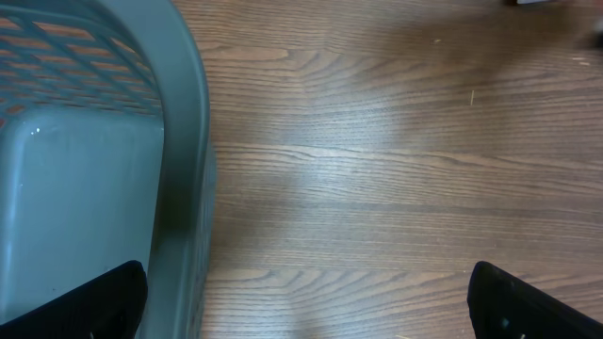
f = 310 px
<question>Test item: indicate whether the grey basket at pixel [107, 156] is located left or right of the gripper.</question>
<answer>left</answer>
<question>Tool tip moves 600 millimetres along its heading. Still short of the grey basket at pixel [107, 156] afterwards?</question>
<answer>no</answer>
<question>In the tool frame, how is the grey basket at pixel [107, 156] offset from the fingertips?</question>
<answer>230 millimetres to the left; 72 millimetres down; 259 millimetres forward</answer>
